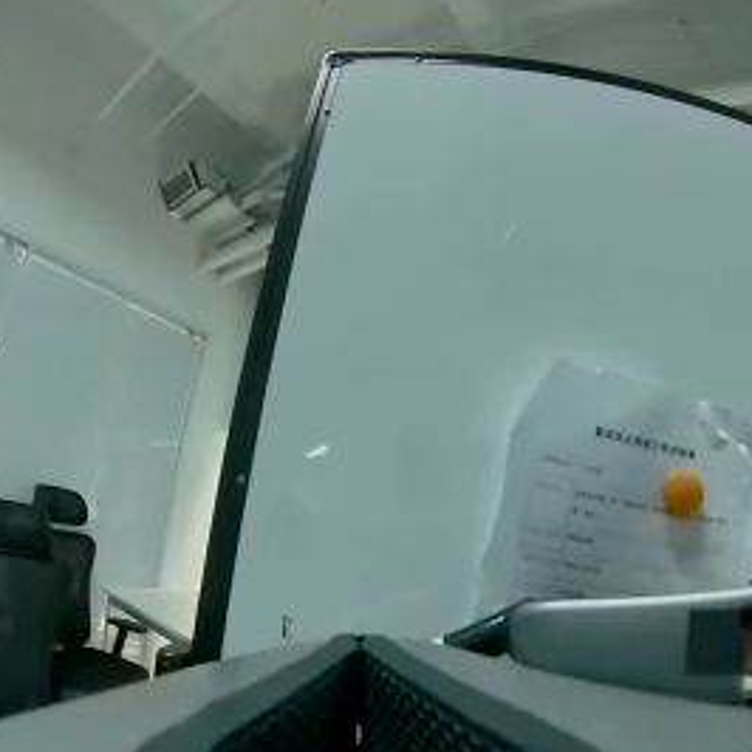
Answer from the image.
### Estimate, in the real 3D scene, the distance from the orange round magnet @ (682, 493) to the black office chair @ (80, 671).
Approx. 201.0 centimetres

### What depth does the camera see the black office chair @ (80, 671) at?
Approx. 141.9 centimetres

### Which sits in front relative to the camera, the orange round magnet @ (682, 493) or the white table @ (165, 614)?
The orange round magnet

